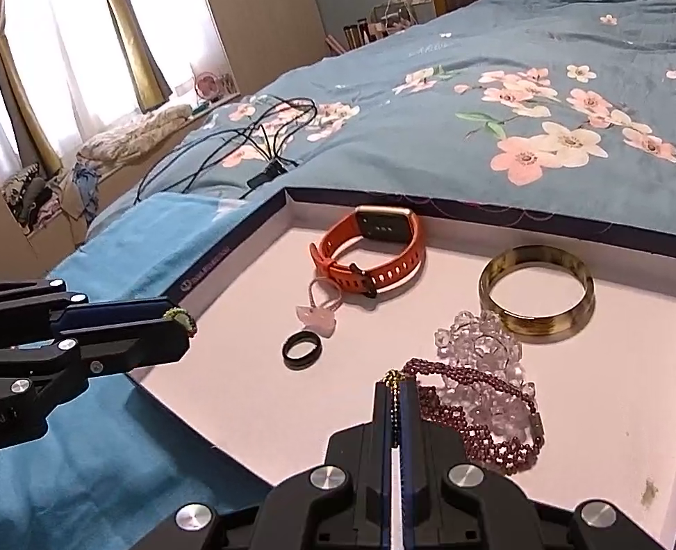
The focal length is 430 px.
Input: Taking pixel (433, 441) as the reference, how far behind it is pixel (76, 364) in depth (mm)? Answer in JSON.
Output: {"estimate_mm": 37}
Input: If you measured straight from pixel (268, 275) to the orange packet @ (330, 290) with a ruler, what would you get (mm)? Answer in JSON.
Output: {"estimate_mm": null}
Input: dist pixel (59, 439) to the orange watch @ (373, 250) (mm)? Answer in JSON.
Output: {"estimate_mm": 256}
Input: dist pixel (31, 254) to pixel (543, 390) (mm)? Answer in JSON.
Output: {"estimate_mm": 2183}
